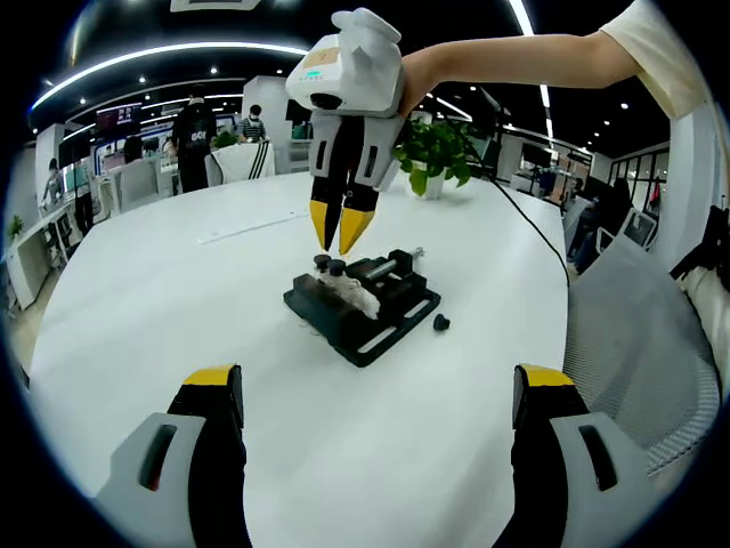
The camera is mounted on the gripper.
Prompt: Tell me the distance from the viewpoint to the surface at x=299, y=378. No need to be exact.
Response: 19 centimetres

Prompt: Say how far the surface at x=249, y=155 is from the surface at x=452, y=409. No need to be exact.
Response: 127 centimetres

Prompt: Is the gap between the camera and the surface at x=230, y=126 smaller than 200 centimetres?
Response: no

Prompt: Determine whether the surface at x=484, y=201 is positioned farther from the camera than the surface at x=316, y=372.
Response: yes

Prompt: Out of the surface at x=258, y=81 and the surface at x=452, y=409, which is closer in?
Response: the surface at x=452, y=409

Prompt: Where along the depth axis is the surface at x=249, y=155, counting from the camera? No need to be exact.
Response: 100 centimetres

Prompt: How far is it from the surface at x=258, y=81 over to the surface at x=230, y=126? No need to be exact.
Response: 112 centimetres

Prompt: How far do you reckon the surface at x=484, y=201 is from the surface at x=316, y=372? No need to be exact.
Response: 101 centimetres

